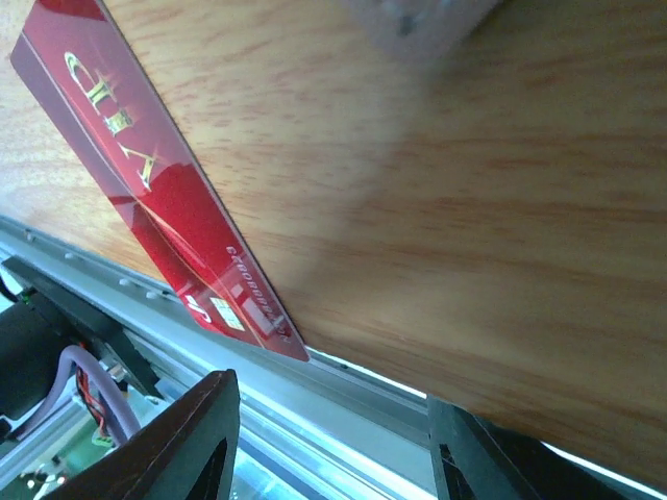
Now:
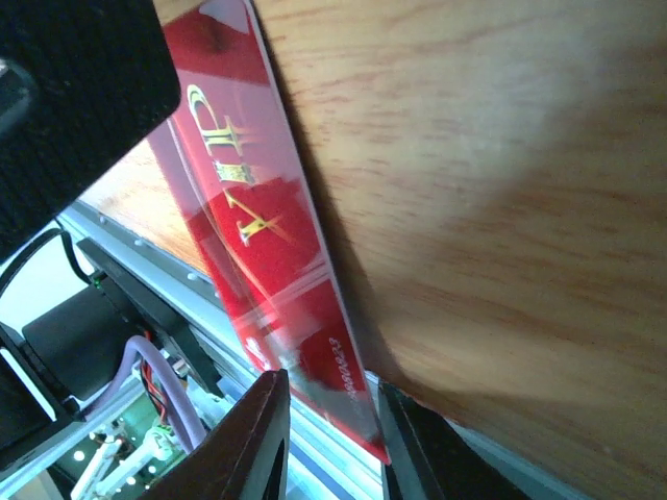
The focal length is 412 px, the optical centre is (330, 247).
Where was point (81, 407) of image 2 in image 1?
[13, 427]
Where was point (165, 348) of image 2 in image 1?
[101, 358]
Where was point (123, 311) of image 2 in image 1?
[55, 325]
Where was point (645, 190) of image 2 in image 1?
[352, 139]
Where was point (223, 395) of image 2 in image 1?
[162, 396]
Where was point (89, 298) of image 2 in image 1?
[17, 315]
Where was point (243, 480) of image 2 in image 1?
on the gripper
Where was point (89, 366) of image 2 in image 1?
[19, 383]
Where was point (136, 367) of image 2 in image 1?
[71, 379]
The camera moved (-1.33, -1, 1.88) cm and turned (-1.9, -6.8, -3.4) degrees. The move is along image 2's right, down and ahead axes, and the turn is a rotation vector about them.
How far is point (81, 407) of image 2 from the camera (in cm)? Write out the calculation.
Match in image 1: (13, 427)
Lens distortion: small
With the camera's turn undone = (13, 427) rotated by (1.9, 6.8, 3.4) degrees = (79, 382)
Disparity in y = 382 - 407 = -25 px
Pixels from centre = 382 - 247 = 135 px
Depth = (focal length · move down - pixels from centre · move ahead) / disparity = (412 · (-1) - 135 · 1.88) / (-25) = (-412 - 253.8) / (-25) = -665.8 / (-25) = 26.6 cm
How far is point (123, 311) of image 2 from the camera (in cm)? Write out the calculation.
Match in image 1: (55, 325)
Lens distortion: small
With the camera's turn undone = (55, 325) rotated by (1.9, 6.8, 3.4) degrees = (119, 292)
Disparity in y = 292 - 311 = -19 px
Pixels from centre = 292 - 247 = 45 px
Depth = (focal length · move down - pixels from centre · move ahead) / disparity = (412 · (-1) - 45 · 1.88) / (-19) = (-412 - 84.6) / (-19) = -496.6 / (-19) = 26.1 cm
